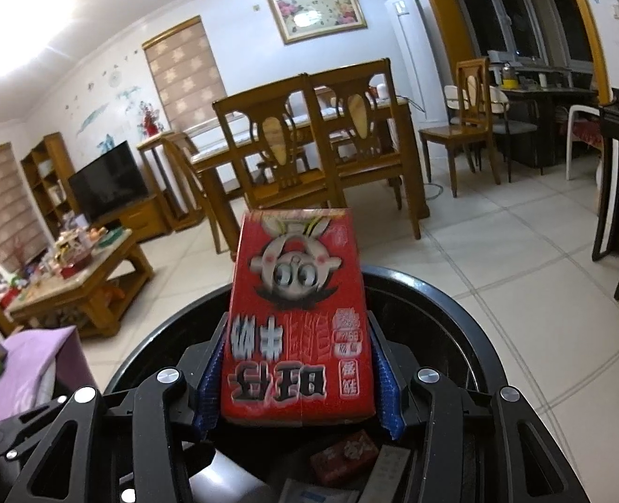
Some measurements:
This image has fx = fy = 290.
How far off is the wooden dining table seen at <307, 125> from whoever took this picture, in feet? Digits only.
4.5
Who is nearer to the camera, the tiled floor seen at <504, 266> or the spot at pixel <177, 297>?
tiled floor seen at <504, 266>
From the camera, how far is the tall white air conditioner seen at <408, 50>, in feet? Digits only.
8.1
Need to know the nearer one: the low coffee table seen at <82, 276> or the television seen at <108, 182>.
low coffee table
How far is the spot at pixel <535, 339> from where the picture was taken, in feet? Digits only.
2.7
